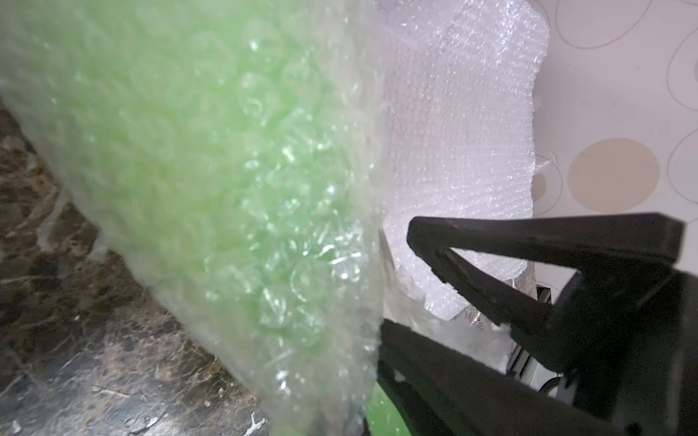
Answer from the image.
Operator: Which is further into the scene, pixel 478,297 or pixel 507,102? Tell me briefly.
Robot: The farther one is pixel 507,102.
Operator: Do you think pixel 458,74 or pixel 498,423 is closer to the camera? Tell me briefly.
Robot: That would be pixel 498,423.
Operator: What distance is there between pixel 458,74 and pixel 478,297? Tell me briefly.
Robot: The distance is about 27.5 centimetres.
